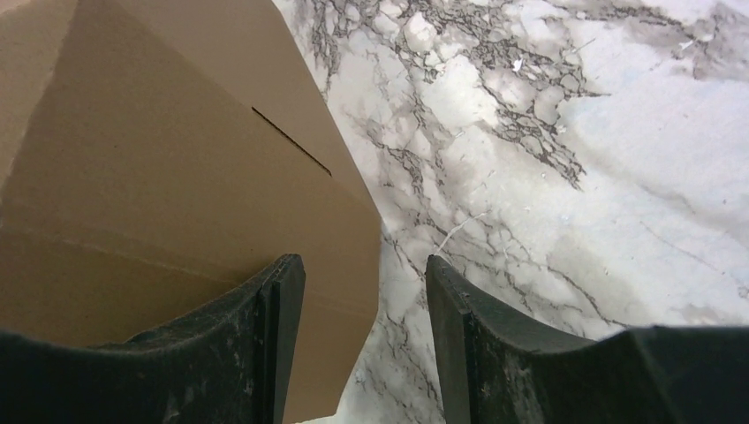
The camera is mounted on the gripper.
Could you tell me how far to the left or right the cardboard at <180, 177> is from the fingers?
5.0 cm to the left, approximately.
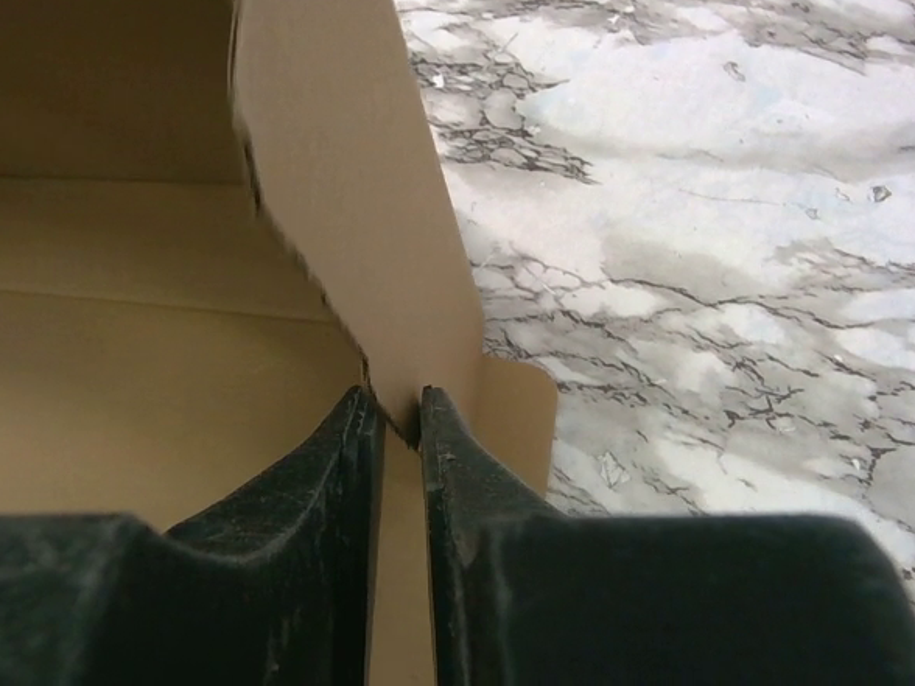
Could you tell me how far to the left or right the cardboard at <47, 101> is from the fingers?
12.9 cm to the left, approximately.
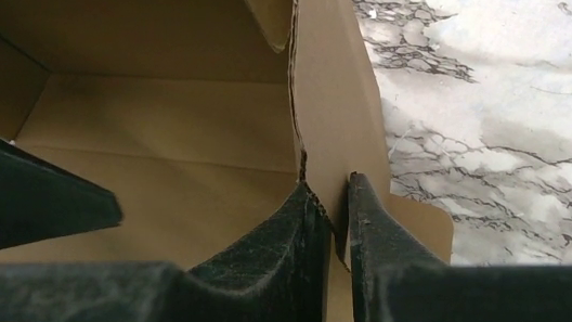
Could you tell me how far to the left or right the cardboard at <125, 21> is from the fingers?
12.4 cm to the left, approximately.
